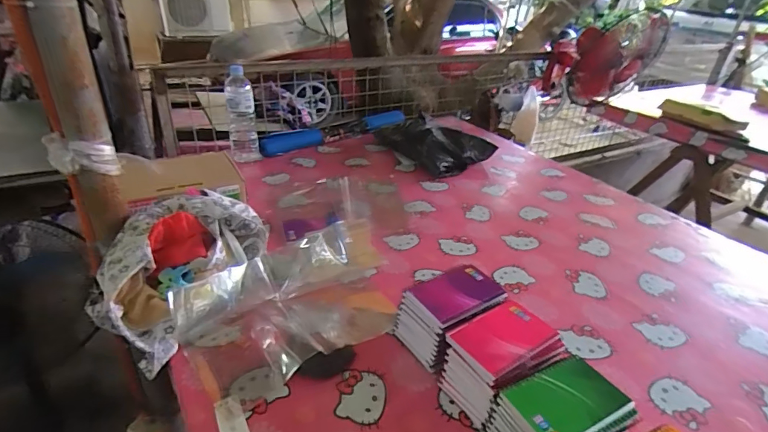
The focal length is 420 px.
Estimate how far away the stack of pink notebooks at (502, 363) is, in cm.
58.7
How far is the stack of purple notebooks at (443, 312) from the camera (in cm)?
66.5
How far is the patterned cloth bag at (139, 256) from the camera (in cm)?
73.7
